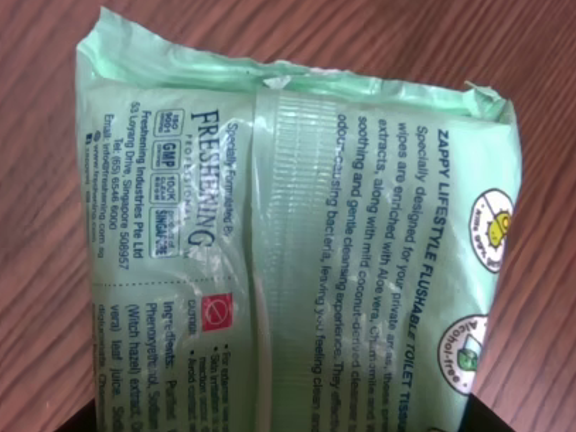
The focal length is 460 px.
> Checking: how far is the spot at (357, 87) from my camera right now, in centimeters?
8.0
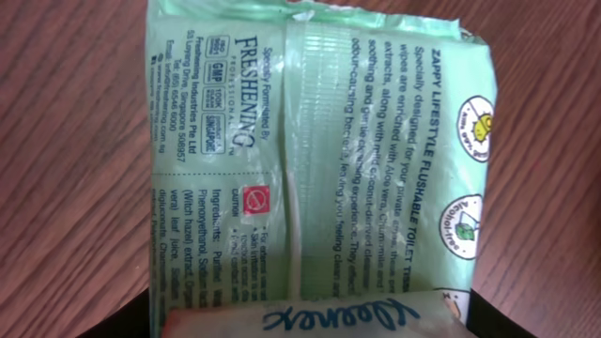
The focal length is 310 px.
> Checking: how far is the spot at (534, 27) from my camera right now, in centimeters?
18.2
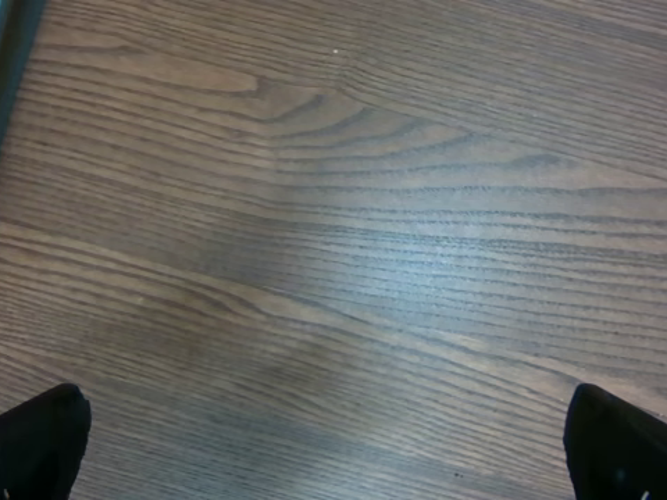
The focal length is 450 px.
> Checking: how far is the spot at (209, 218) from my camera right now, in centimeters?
26.3
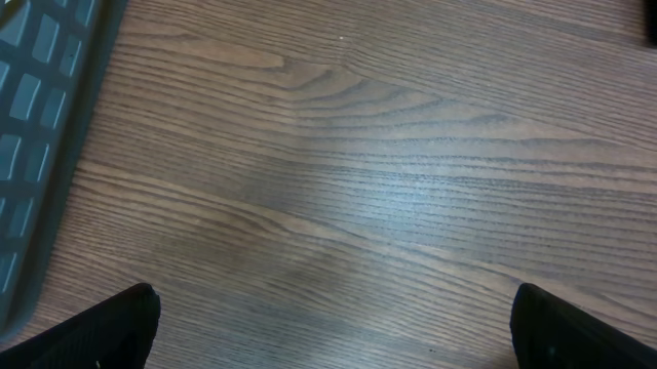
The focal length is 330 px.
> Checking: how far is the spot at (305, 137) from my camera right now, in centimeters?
26.7
